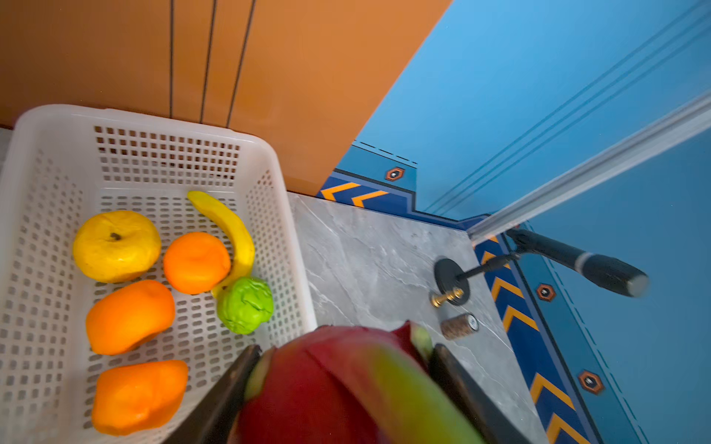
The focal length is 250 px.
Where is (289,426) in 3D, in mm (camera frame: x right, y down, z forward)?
(-15, 52, 66)

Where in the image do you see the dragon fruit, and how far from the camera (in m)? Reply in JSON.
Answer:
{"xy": [327, 392], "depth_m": 0.071}

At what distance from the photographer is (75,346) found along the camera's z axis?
26.3 centimetres

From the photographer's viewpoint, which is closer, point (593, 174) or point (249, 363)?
point (249, 363)

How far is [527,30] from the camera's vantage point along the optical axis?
33.8 cm

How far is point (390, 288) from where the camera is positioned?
1.759 ft

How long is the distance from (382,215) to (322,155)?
0.24m

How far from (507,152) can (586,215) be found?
29.2cm

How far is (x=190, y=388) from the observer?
297 millimetres

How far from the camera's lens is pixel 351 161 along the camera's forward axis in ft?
1.63

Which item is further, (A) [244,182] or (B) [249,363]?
(A) [244,182]

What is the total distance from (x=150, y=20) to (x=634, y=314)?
96.4 centimetres

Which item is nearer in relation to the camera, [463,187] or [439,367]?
[439,367]

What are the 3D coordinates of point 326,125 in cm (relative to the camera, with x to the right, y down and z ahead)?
(-3.6, -14.5, 41.8)

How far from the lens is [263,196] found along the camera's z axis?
0.39 meters

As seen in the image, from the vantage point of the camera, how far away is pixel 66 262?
273 mm

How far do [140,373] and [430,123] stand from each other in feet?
1.65

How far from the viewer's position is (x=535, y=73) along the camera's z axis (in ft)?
1.30
